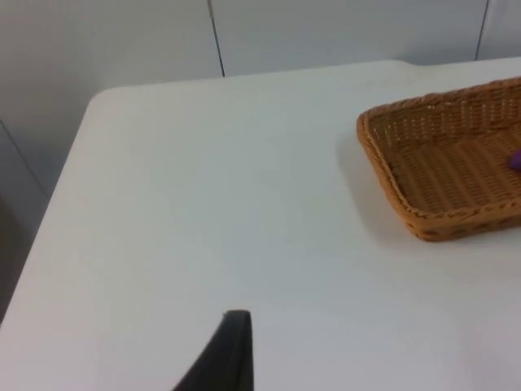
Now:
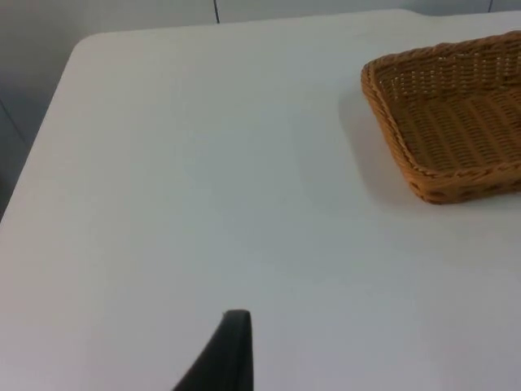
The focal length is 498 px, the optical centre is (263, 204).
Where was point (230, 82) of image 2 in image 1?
[235, 132]
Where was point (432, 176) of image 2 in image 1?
[424, 217]
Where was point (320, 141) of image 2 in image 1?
[320, 185]
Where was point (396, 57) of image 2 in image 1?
[388, 107]
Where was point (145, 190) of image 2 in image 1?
[158, 234]
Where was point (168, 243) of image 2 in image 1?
[181, 285]
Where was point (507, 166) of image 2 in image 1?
[494, 206]
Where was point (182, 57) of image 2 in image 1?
[190, 109]
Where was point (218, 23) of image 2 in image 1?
[224, 76]
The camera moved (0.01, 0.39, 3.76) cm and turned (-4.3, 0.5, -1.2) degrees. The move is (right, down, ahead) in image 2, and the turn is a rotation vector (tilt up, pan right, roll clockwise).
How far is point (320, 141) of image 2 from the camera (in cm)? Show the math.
Same point in image 1: (320, 185)
Lens distortion: small
Without the rotation = (320, 185) rotated by (4.3, -0.5, 1.2) degrees = (317, 149)
Disparity in y = 149 - 141 = 8 px, too small to triangulate
Depth ~ 57.0 cm
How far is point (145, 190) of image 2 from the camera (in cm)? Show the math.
Same point in image 1: (158, 234)
Lens distortion: small
Without the rotation = (158, 234) rotated by (4.3, -0.5, 1.2) degrees = (153, 194)
Disparity in x = 153 - 145 = 8 px, too small to triangulate
Depth ~ 53.8 cm
